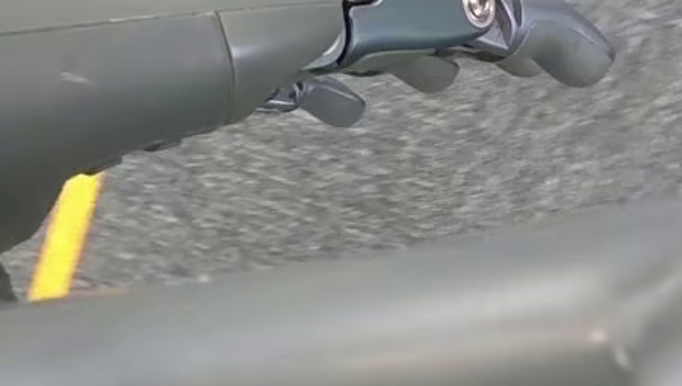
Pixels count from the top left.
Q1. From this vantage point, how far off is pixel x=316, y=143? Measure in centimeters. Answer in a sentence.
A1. The distance between the lens and pixel x=316, y=143 is 49.9 cm.

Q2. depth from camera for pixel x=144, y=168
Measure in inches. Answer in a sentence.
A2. Pixel x=144, y=168 appears at a camera distance of 21.7 in.

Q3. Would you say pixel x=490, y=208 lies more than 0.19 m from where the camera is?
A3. yep

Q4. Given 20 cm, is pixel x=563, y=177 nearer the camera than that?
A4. nope

